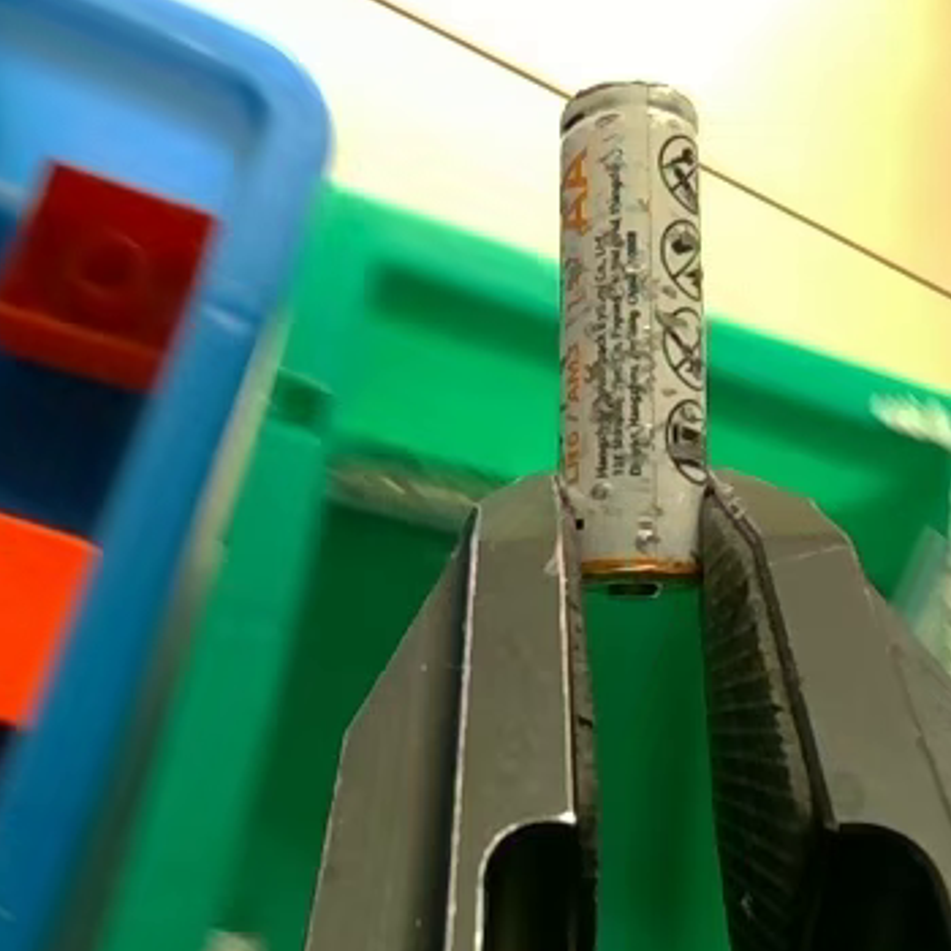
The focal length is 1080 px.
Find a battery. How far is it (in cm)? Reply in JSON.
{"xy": [629, 332], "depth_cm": 10.0}
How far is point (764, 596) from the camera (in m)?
0.07
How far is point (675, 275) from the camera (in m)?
0.10
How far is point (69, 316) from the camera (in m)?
0.18
